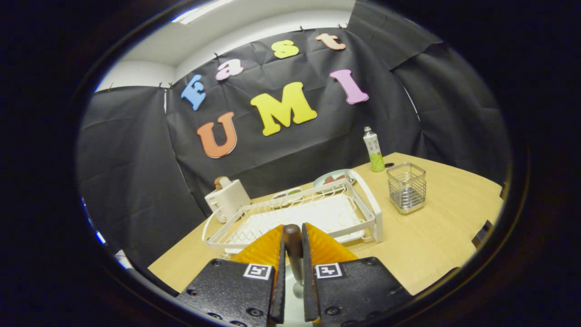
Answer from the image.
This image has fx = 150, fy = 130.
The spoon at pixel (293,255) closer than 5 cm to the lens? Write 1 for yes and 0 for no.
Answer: 0
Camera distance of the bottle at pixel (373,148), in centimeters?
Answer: Its depth is about 52.5 cm.
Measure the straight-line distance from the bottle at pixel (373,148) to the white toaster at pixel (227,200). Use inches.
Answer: 25.0 in or so.
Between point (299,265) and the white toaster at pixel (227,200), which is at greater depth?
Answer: The white toaster at pixel (227,200) is deeper.
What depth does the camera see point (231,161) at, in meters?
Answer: Around 0.877 m.
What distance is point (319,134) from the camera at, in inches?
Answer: Its depth is about 32.4 in.
